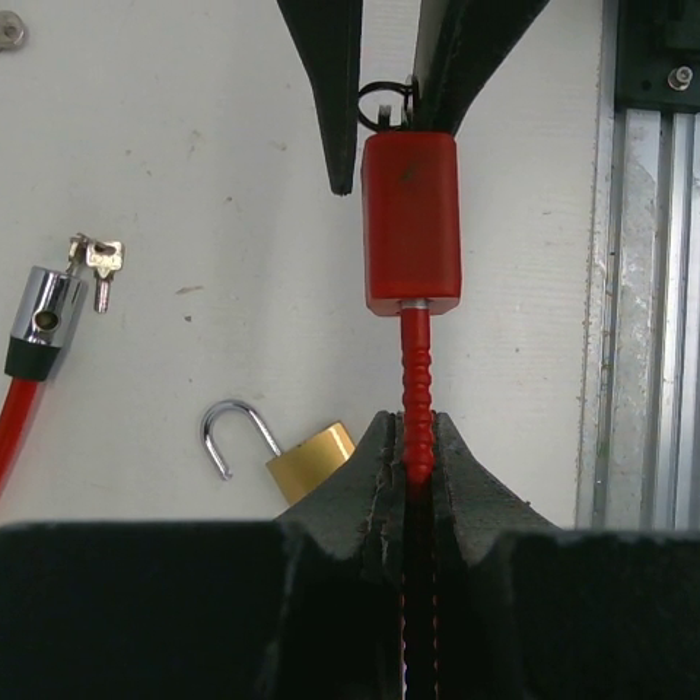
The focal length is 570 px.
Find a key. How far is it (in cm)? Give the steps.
Location: (102, 254)
Edge pixels: (104, 242), (104, 312)
Span in the image = 312 - 242 = 70 px
True span ~ 3.9 cm
Depth = focal length * true span / span in the image = 570 * 3.9 / 70 = 31.8 cm
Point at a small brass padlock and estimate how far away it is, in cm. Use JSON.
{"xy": [299, 470], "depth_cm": 31.5}
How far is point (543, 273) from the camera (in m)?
0.340
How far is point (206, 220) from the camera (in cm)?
32.8
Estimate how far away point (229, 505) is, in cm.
32.7
